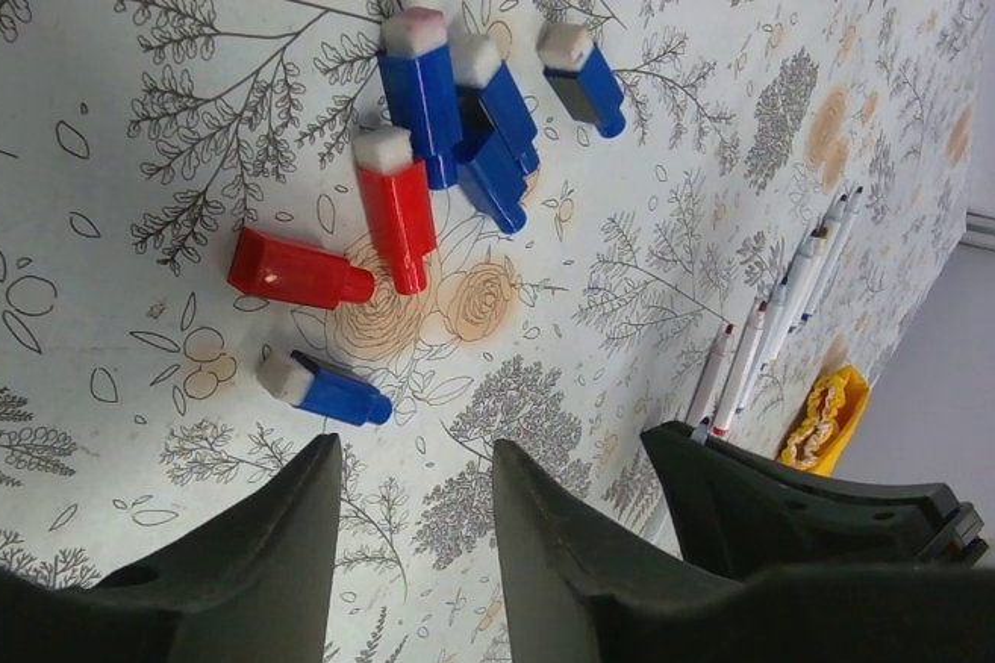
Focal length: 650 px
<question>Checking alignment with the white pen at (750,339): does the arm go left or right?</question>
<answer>Right.</answer>
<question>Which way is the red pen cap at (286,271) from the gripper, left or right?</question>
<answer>Left.</answer>
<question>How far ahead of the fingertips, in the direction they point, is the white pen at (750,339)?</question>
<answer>172 mm.</answer>
